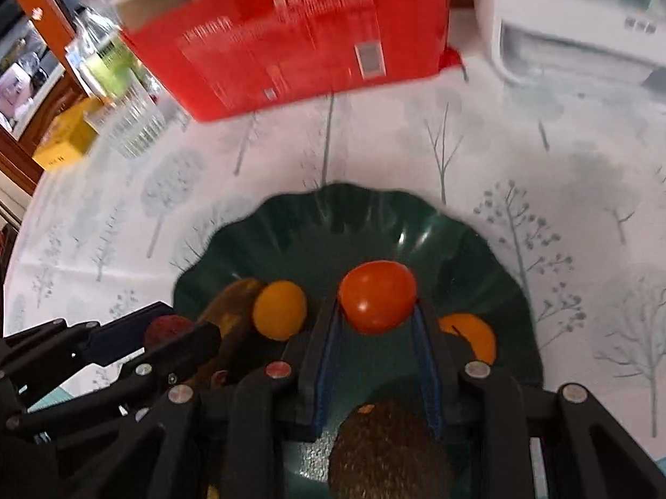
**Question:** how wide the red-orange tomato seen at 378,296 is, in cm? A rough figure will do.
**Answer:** 3 cm

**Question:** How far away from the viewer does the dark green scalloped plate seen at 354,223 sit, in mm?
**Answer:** 211 mm

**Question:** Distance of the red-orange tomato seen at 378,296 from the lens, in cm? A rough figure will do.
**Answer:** 11 cm

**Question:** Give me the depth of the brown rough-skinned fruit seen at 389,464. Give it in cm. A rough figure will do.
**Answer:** 11 cm

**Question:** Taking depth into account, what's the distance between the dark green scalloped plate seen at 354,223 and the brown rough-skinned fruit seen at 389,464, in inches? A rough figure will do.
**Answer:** 6 in

